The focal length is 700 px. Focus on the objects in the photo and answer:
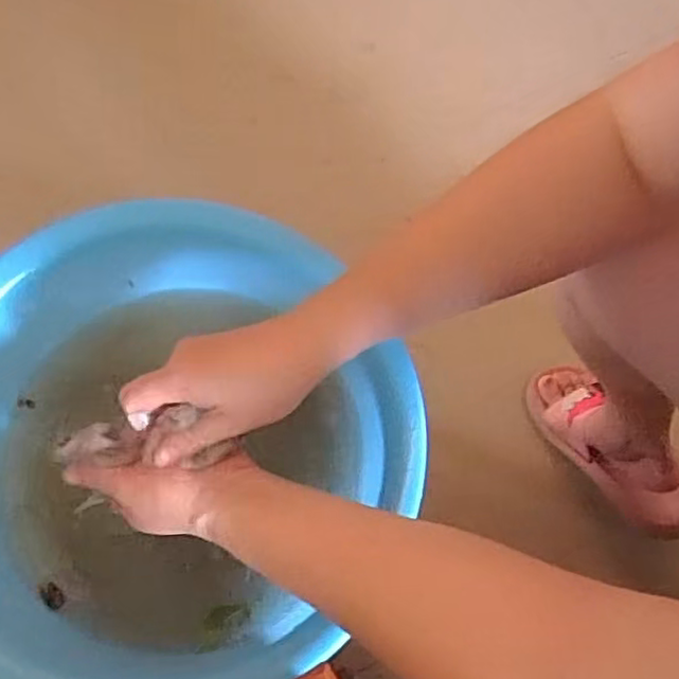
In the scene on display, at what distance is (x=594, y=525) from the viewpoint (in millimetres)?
839

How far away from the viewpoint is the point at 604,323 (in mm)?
523

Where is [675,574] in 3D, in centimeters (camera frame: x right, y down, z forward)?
(39.2, 27.4, 79.3)

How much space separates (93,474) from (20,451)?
0.421 ft

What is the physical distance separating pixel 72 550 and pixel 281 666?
0.651ft

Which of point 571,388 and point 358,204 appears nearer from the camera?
point 571,388

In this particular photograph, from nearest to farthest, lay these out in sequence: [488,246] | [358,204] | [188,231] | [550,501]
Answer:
1. [488,246]
2. [188,231]
3. [550,501]
4. [358,204]

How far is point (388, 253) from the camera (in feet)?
1.341

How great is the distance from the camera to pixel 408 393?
0.484 metres

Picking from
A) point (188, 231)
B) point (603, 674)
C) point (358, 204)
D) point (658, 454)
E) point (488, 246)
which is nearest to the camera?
point (603, 674)

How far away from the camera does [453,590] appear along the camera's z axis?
0.321m

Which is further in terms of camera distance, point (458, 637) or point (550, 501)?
point (550, 501)

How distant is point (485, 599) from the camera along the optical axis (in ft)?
1.019

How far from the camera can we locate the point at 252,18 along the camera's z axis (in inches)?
55.87

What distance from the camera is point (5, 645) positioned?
436mm

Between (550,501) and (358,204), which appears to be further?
(358,204)

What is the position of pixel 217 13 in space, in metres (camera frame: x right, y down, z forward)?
(-0.223, -0.594, 1.358)

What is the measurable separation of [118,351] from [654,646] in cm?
45.7

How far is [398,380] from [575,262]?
13.9cm

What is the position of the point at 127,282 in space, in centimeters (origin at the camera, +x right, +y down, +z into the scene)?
(-16.8, -4.4, 56.8)

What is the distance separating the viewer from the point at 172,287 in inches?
22.83

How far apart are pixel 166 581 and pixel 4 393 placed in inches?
7.57

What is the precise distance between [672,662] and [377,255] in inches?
9.97
